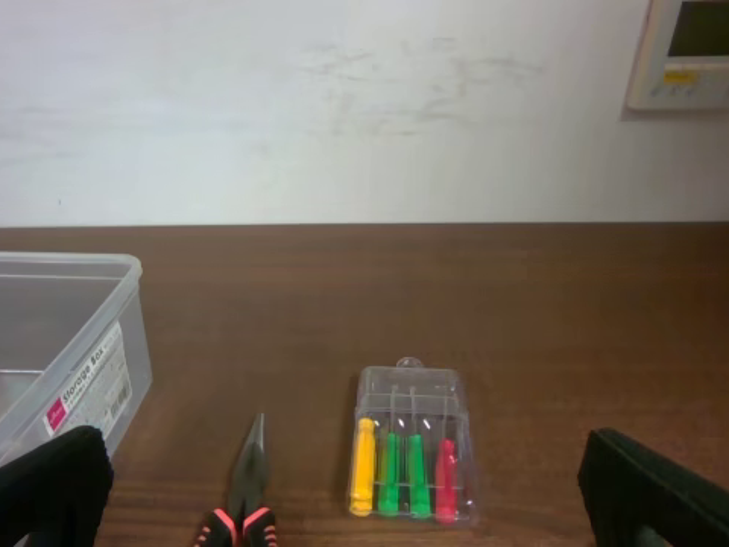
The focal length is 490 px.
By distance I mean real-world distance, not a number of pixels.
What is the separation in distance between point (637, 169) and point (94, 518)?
66.5 cm

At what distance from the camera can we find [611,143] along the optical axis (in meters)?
0.590

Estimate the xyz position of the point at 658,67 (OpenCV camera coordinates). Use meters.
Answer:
(0.318, -0.223, 0.542)

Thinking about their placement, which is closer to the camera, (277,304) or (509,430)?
(509,430)

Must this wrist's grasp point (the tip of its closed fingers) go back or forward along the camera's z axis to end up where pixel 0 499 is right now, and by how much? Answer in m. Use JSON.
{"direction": "back", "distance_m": 0.030}

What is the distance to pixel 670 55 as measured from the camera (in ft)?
1.759

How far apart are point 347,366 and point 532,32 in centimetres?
40.6

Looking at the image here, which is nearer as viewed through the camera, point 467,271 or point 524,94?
point 467,271

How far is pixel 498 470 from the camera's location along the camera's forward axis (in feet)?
0.993

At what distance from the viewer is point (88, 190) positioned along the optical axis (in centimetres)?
60.0

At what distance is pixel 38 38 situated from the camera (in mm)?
514

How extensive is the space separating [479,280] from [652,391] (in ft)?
0.615

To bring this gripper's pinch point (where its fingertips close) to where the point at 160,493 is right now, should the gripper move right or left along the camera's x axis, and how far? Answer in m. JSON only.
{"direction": "left", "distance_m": 0.115}

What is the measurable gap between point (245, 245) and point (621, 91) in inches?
18.15

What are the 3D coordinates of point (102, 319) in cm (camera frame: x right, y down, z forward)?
(-14.9, 2.6, 27.3)

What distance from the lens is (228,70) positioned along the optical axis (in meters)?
0.537

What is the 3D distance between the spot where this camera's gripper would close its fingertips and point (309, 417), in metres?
0.253

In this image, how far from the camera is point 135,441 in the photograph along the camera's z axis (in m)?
0.314

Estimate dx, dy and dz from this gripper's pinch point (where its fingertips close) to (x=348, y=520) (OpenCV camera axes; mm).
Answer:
(-5, 101, 176)

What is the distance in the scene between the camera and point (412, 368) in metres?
0.374

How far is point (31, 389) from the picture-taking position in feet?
0.728

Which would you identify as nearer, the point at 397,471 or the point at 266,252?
the point at 397,471

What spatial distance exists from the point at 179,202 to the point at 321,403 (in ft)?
1.236

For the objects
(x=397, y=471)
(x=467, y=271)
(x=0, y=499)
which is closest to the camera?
(x=0, y=499)

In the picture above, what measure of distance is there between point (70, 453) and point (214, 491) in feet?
0.748

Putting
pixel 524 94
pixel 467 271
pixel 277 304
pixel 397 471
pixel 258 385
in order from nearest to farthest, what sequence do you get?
1. pixel 397 471
2. pixel 258 385
3. pixel 277 304
4. pixel 467 271
5. pixel 524 94

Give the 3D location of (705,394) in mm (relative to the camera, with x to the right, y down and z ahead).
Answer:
(247, 88, 366)
